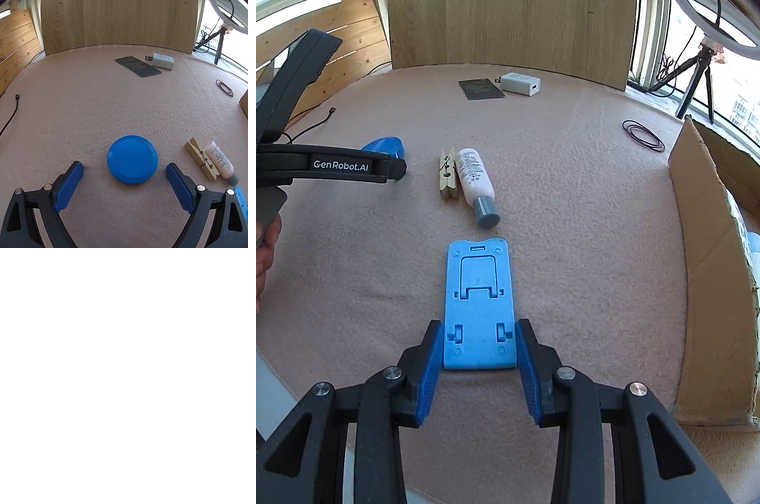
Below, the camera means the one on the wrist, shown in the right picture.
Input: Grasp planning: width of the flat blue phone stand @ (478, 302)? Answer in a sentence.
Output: The flat blue phone stand @ (478, 302) has a width of 3.6cm.
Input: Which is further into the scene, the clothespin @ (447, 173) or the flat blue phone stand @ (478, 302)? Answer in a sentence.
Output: In this photo, of the clothespin @ (447, 173) and the flat blue phone stand @ (478, 302), the more distant one is the clothespin.
